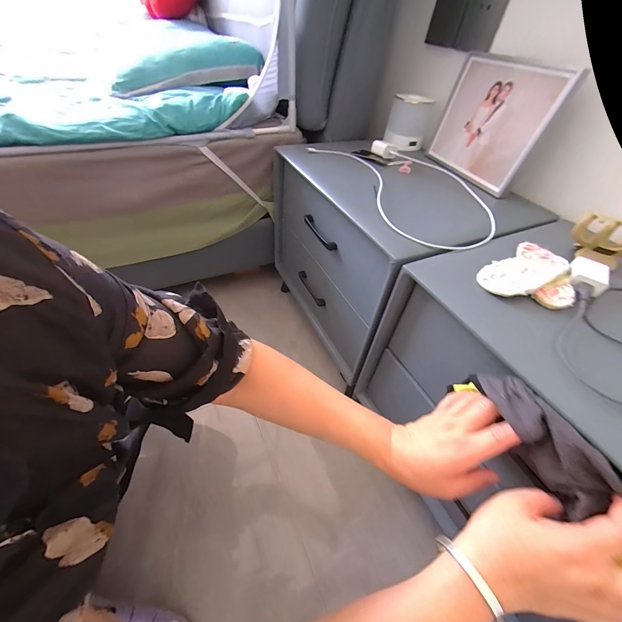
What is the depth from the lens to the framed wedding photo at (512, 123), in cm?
56.7
